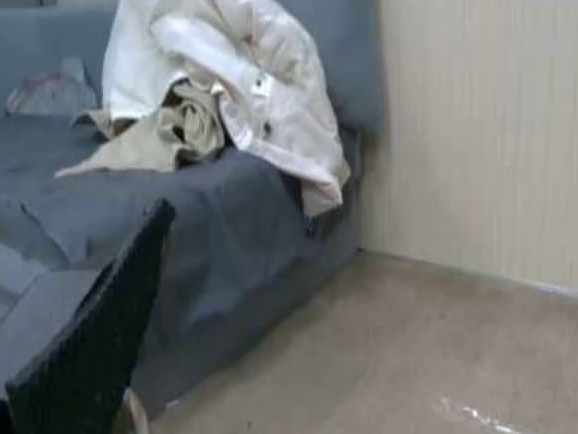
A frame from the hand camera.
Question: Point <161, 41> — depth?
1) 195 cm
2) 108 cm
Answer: 2

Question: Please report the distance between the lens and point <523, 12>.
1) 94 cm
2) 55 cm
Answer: 1

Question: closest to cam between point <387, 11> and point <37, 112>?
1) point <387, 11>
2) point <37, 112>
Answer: 1

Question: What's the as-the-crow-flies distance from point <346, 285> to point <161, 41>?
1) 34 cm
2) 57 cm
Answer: 2

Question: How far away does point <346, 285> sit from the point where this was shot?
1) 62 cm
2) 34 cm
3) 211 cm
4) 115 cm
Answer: 4

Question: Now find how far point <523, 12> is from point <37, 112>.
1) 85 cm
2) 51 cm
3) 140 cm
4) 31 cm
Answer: 3

